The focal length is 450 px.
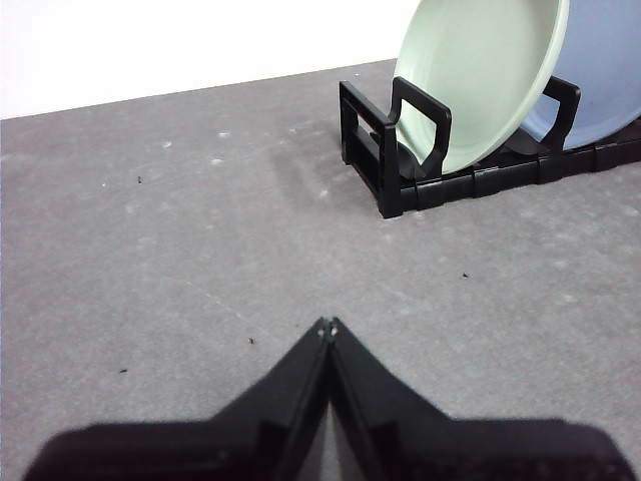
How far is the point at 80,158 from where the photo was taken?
500 millimetres

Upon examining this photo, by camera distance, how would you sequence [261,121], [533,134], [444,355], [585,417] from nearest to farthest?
[585,417]
[444,355]
[533,134]
[261,121]

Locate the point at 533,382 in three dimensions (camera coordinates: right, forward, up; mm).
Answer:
(105, 234, -72)

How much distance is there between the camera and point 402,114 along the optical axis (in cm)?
45.0

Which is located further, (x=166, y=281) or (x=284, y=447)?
(x=166, y=281)

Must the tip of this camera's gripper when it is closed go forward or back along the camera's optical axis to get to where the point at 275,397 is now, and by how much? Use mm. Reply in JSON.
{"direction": "back", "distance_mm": 47}

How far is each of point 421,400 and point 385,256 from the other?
245 millimetres

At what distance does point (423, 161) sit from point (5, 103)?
57.7 cm

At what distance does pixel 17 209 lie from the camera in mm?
415

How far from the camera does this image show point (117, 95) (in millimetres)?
659

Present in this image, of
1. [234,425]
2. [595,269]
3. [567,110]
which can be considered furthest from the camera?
[567,110]

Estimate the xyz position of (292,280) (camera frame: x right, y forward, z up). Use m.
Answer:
(-0.024, 0.312, -0.027)

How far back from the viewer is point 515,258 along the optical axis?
31.5cm

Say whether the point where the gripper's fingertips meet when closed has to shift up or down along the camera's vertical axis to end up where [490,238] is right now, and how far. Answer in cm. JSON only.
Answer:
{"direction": "up", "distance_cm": 2.9}

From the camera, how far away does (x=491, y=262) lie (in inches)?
12.36

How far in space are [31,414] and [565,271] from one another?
325mm

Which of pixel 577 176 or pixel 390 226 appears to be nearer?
pixel 390 226

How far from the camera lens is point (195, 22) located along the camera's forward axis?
0.640 metres

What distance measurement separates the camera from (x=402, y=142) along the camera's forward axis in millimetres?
436

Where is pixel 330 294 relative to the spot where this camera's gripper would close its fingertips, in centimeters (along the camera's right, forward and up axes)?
(0.1, 16.6, -0.8)

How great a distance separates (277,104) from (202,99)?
0.379ft

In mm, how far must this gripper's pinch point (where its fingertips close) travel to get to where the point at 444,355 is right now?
141

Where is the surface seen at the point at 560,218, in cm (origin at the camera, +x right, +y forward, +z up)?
(17.8, 35.1, 1.7)

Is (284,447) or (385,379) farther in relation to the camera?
(385,379)

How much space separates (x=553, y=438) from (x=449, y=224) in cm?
30.8

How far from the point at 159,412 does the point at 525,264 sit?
24.3 centimetres

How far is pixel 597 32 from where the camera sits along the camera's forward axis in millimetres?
404
